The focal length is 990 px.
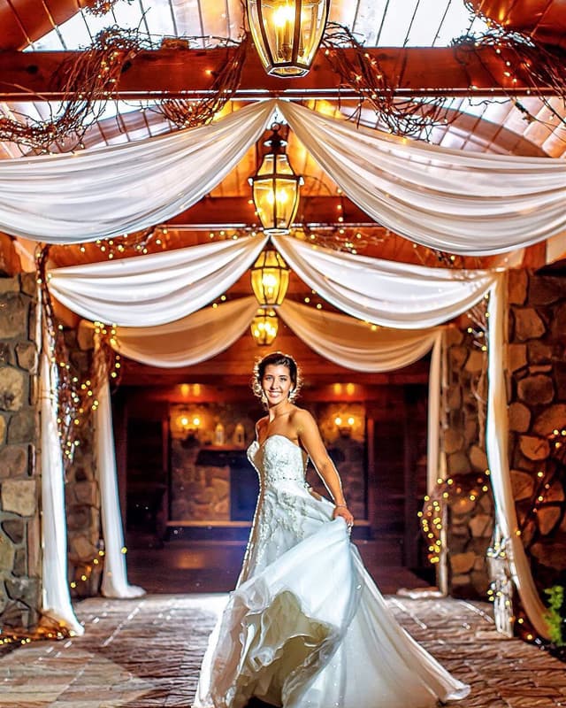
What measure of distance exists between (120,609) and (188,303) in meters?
2.99

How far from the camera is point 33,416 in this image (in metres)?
6.86

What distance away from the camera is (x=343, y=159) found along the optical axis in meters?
4.35

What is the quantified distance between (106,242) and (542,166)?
4081 millimetres

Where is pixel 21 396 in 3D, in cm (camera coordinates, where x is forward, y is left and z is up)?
(690, 182, -30)

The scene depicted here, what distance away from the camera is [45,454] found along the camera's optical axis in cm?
679

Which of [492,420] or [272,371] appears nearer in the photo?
[272,371]

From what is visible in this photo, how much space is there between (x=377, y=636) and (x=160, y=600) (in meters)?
4.40

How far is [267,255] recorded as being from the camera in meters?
7.08

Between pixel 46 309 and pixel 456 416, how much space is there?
3.95 meters

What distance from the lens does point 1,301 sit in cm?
696

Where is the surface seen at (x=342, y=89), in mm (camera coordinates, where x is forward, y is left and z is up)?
(4473, -270, 1195)

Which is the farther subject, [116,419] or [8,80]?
[116,419]

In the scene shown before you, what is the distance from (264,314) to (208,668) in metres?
4.17

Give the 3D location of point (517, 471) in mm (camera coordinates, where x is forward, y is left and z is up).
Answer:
(6887, -1637, -817)

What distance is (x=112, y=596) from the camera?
8.90 meters

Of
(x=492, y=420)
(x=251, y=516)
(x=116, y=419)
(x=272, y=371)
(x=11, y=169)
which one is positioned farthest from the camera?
(x=251, y=516)

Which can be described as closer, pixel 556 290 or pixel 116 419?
pixel 556 290

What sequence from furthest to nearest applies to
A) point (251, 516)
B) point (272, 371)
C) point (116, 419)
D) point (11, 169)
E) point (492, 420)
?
point (251, 516) > point (116, 419) > point (492, 420) > point (272, 371) > point (11, 169)

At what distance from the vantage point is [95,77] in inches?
173

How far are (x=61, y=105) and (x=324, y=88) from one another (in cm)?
121

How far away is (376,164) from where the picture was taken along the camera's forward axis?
171 inches

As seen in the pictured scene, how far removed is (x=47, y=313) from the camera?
7004mm
